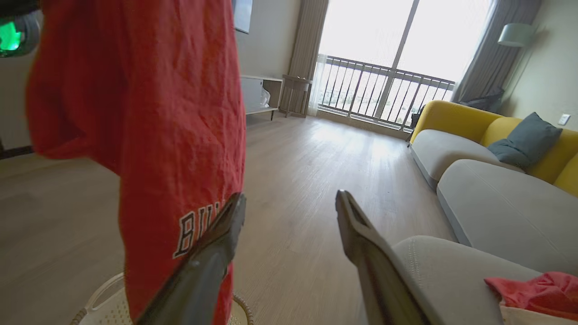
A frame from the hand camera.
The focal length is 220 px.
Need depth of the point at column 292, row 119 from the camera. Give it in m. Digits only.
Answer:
3.16
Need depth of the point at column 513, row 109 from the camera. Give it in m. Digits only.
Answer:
2.42
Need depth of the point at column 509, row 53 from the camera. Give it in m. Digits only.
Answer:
2.65
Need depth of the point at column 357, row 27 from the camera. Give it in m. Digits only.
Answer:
3.31
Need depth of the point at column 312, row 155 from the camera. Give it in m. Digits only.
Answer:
1.91
